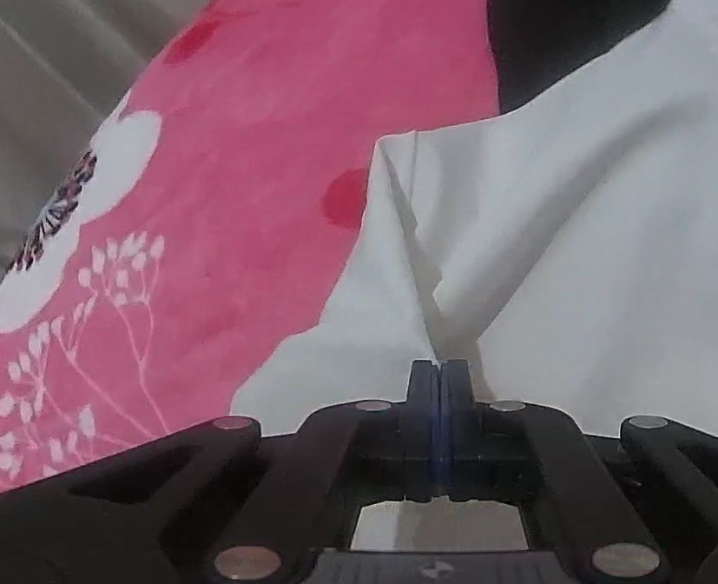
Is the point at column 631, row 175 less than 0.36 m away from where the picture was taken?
Yes
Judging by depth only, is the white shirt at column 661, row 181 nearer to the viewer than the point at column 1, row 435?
Yes
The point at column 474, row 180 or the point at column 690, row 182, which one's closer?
point at column 690, row 182
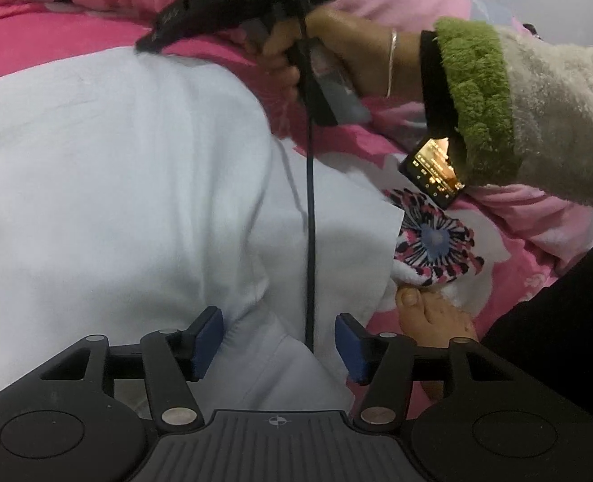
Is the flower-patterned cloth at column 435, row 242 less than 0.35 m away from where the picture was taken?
Yes
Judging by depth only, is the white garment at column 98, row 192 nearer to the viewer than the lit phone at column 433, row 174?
Yes
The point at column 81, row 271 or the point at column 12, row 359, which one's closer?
point at column 12, row 359
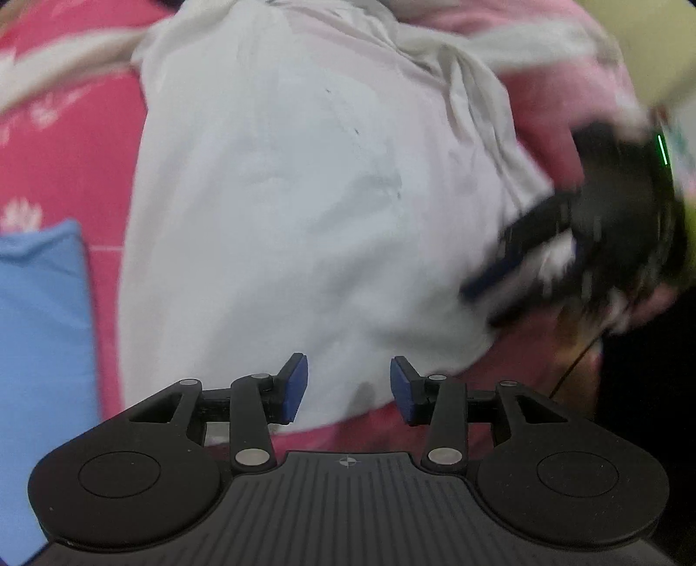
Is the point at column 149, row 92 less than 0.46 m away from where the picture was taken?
Yes
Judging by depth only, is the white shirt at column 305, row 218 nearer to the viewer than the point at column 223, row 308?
No
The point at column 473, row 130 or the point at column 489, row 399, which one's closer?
point at column 489, row 399
